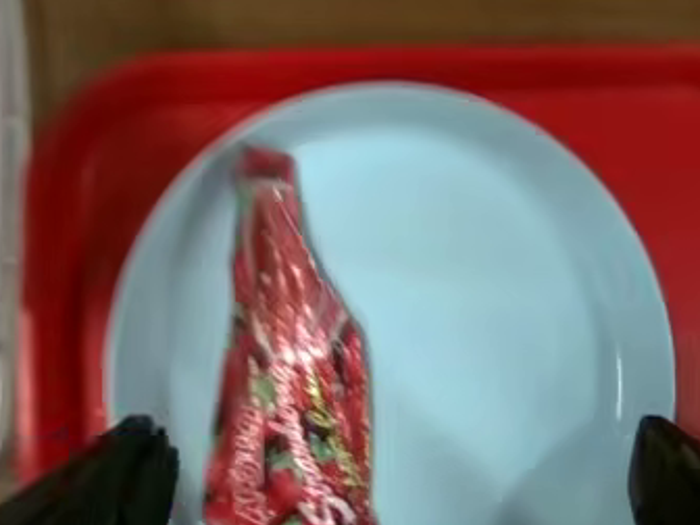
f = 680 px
Input: Depth to the plate at (473, 238), please. In inches, please. A rough figure will do. Number only.
Output: 10
Input: Depth to the red snack wrapper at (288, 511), please. In inches, please. A rough figure will do. Number only.
Output: 8
Input: In the gripper frame, what is the left/right and up/down move toward the red snack wrapper? In inches, please. A rough figure will do.
Output: left 1 and down 4
Input: The gripper must shift which way to line up with the plate at (473, 238), left or right?
Output: right
